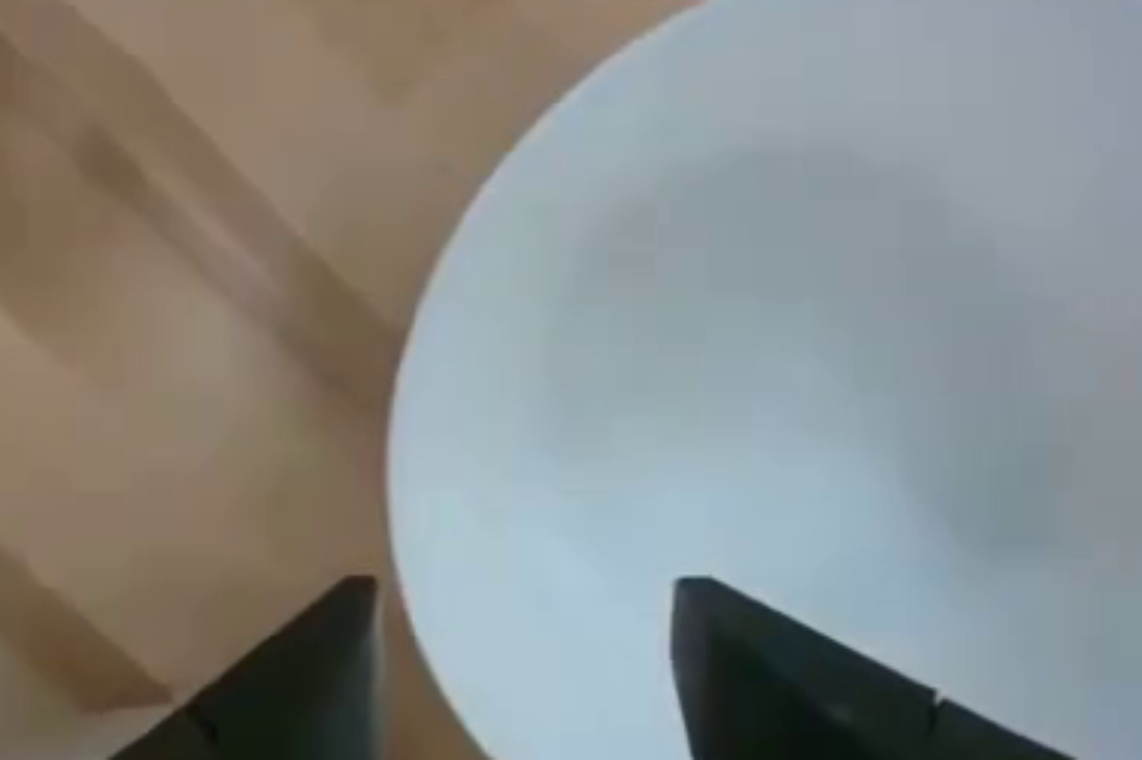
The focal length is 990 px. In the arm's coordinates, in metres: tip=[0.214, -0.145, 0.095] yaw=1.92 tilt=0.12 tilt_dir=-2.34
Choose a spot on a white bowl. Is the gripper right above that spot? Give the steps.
White bowl: pixel (904, 343)
Spot straight below the gripper: (535, 422)
Gap right in the image ≈ 0.078 m
Gap up in the image ≈ 0.015 m
Image right, in the arm's axes = (cos(yaw), sin(yaw)) = (cos(1.92), sin(1.92)) = (-0.342, 0.940)
Image up, in the arm's axes = (-sin(yaw), cos(yaw)) = (-0.940, -0.342)
Move = gap right × image right + gap up × image up = 0.078 × (-0.342, 0.940) + 0.015 × (-0.940, -0.342) = (-0.041, 0.068) m
Target = tip + move = (0.214, -0.145) + (-0.041, 0.068) = (0.173, -0.077) m
Distance to move = √((-0.041)² + 0.068²) = 0.079 m
Lined up (within 0.02 m)? 0.079 ≥ 0.02, so no
